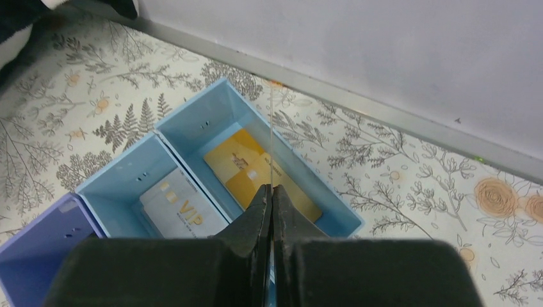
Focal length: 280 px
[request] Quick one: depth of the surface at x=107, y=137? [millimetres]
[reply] 311 millimeters
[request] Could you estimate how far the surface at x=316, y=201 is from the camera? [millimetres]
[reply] 259 millimeters
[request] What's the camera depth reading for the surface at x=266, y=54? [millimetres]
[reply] 327 millimeters
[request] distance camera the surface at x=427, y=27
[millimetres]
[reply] 223 millimeters
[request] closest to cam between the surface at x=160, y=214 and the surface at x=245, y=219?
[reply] the surface at x=245, y=219
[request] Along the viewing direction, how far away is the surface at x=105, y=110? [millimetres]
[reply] 323 millimeters
